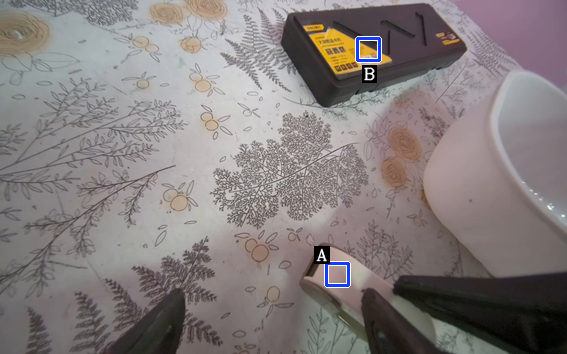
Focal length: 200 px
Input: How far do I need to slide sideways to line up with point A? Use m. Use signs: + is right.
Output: +0.034
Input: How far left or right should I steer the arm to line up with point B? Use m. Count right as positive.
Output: +0.096
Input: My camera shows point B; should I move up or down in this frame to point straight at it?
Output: up
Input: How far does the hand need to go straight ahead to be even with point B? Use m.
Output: 0.172
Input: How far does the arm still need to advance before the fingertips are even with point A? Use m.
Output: 0.013
